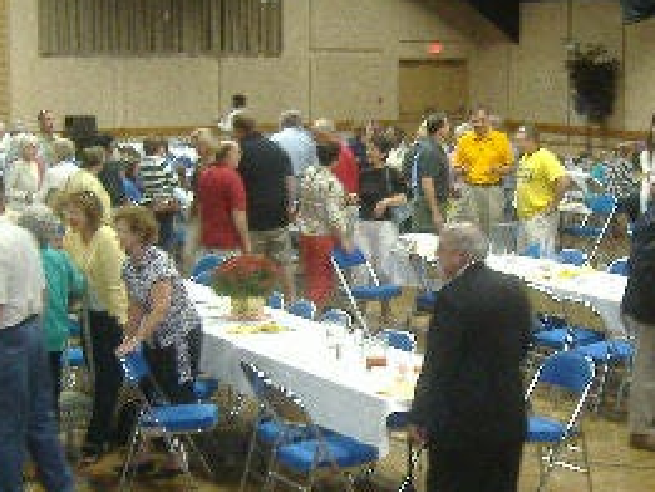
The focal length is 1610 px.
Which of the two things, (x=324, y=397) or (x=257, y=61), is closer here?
(x=324, y=397)

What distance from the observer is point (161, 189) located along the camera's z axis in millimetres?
13563

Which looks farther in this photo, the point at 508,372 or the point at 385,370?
the point at 385,370

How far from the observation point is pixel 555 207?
1244 centimetres

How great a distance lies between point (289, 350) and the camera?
7.97m

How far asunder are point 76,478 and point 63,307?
1.02m

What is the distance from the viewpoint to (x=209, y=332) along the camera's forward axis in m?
8.45

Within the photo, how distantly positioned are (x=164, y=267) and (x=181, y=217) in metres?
6.15

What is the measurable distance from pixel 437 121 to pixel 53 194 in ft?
16.7

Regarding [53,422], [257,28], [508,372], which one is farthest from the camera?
[257,28]

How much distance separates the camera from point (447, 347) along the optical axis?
19.5ft

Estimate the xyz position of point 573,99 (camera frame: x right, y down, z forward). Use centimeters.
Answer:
(374, -224, 2436)

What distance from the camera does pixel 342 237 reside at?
11.1 m

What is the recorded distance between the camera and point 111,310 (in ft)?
26.3

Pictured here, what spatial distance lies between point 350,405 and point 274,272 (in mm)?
1710

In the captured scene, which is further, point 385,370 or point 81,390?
point 81,390

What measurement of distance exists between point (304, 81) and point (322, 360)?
18.0m

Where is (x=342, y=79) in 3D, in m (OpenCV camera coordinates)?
(0.24, -2.66, 25.76)

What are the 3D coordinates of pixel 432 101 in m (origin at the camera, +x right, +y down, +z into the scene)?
(1.75, -2.40, 26.70)

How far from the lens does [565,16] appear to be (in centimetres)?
2490

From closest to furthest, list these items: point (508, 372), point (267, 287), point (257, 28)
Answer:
point (508, 372) → point (267, 287) → point (257, 28)

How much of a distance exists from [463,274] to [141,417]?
2328mm

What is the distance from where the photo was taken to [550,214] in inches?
492
